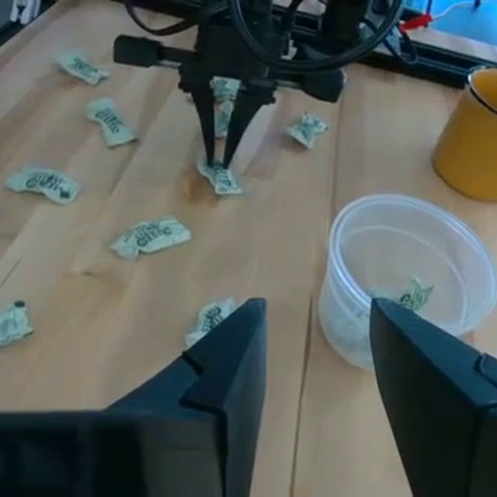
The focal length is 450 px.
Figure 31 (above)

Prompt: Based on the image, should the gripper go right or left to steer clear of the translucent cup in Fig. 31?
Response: left

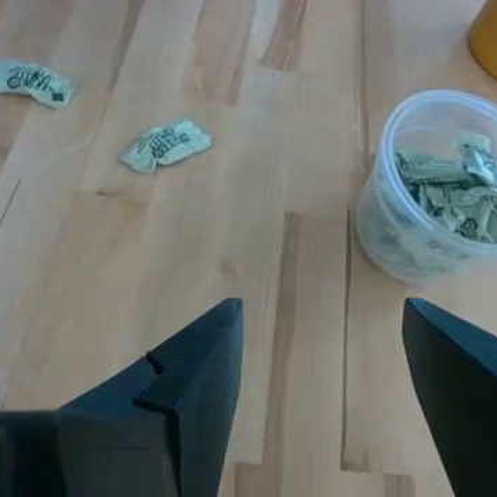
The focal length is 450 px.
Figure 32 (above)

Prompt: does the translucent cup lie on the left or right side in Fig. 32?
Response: right

